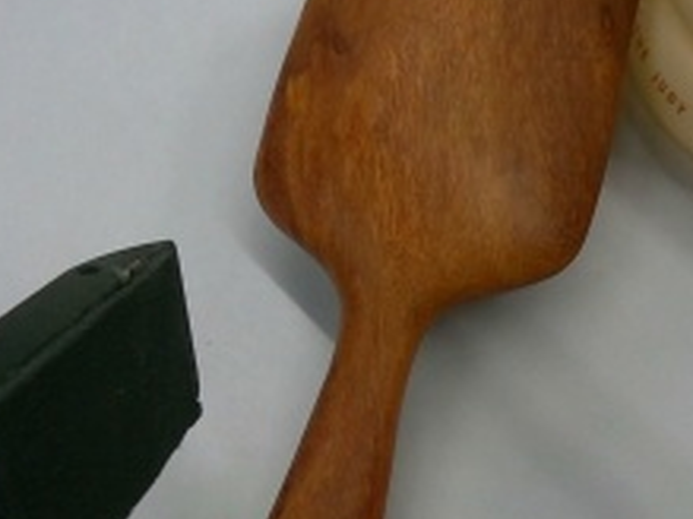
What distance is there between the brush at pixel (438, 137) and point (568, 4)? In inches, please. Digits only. 1.9
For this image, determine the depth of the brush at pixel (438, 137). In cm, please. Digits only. 15.4
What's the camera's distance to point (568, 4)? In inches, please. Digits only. 6.3
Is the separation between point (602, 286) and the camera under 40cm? yes
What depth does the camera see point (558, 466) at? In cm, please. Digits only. 15.9
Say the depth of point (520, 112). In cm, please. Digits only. 15.4
